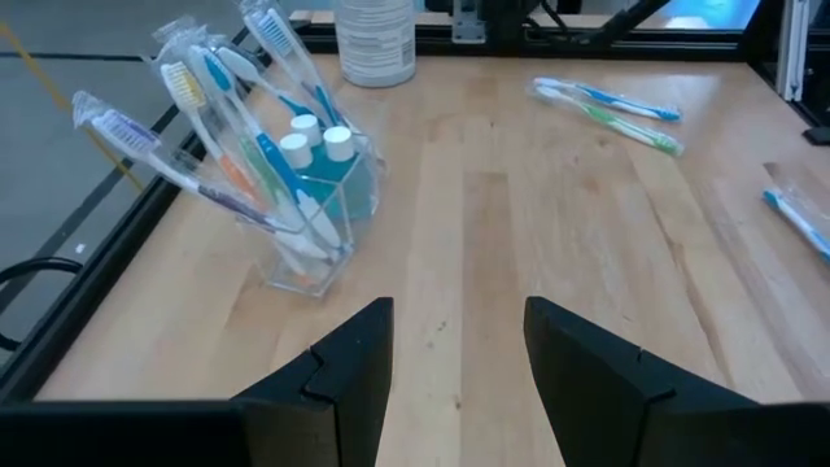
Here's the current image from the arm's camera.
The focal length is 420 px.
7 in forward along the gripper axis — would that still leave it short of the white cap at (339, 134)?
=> Yes
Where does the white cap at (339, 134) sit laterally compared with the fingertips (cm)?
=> Left by 8 cm
